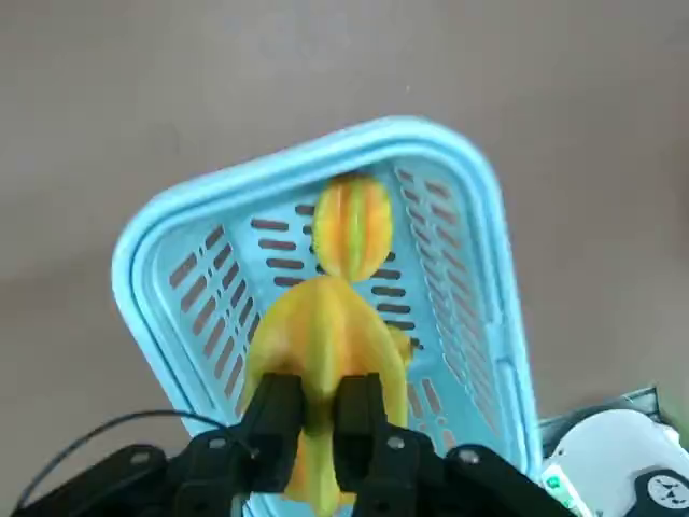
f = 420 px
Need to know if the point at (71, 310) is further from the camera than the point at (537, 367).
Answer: No
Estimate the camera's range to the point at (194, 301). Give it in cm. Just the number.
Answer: 30.1
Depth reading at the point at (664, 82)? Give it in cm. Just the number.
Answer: 39.9
